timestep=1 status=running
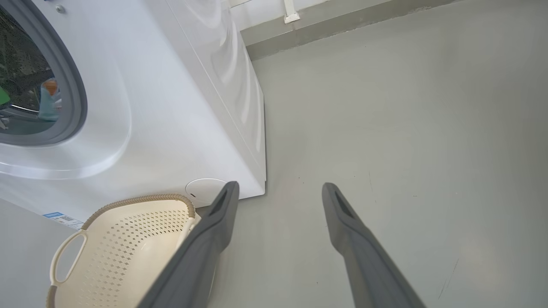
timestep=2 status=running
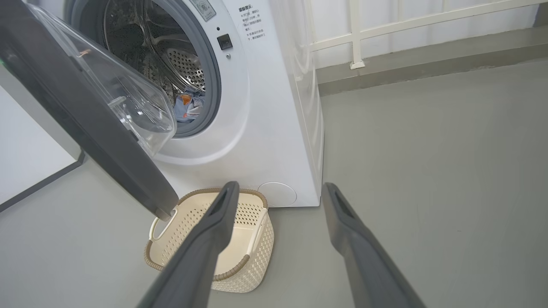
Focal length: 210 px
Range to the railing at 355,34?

roughly 957 millimetres

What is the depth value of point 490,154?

roughly 510 millimetres

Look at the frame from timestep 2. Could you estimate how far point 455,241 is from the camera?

roughly 384 millimetres

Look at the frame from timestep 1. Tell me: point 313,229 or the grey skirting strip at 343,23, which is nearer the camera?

point 313,229

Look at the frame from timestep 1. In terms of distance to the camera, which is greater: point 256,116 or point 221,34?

point 256,116

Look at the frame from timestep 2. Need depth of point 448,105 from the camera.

roughly 727 millimetres

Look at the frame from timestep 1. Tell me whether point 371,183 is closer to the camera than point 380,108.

yes

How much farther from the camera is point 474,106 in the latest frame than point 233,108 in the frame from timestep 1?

303 millimetres

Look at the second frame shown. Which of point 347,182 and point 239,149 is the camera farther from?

point 347,182

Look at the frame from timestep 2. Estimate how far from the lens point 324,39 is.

roughly 1029 millimetres

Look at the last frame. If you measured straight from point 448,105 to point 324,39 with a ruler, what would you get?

roughly 620 millimetres

